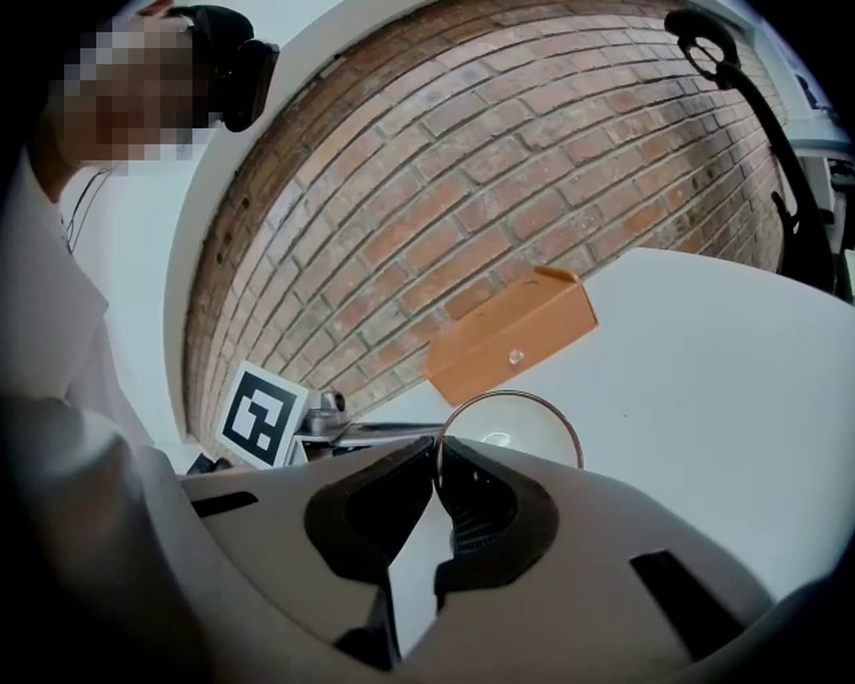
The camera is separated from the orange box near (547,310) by 22.9 cm.
